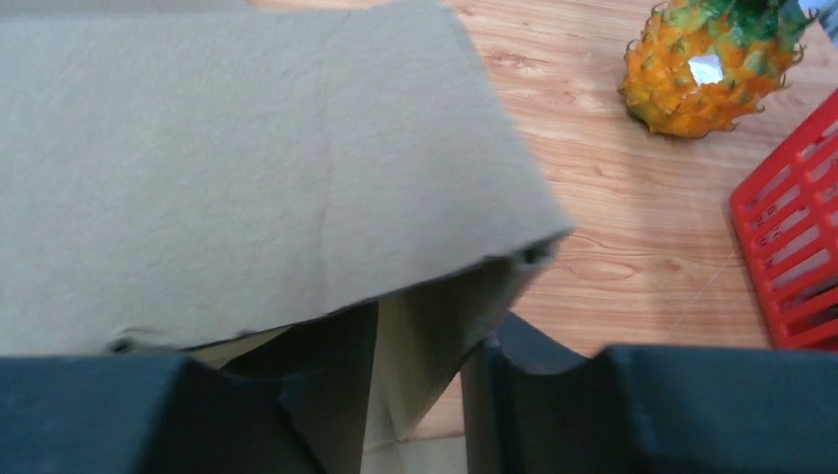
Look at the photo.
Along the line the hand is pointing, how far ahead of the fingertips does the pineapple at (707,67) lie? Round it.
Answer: 7 in
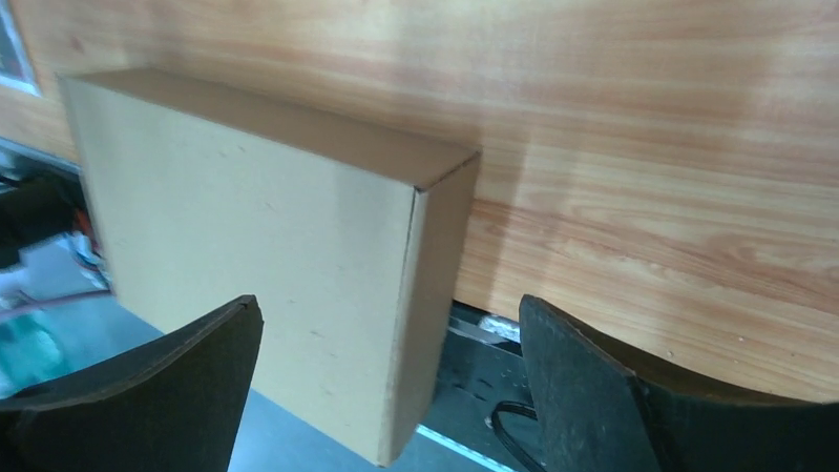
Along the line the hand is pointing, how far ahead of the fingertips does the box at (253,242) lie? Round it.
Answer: 3 in
